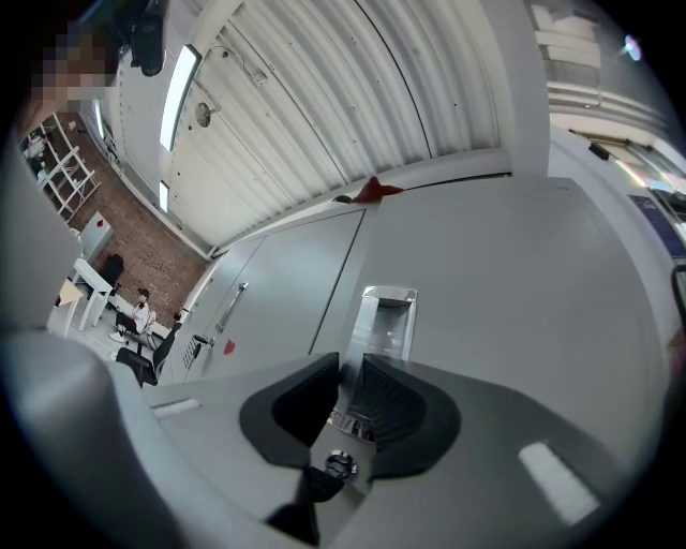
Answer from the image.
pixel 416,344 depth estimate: 4.1 in
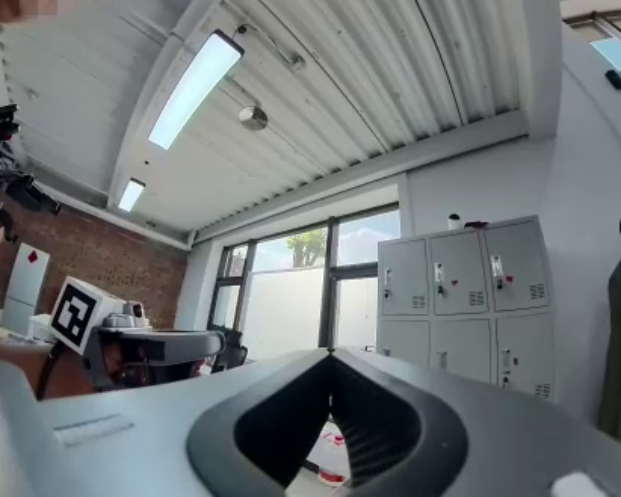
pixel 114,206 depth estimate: 154.7 in
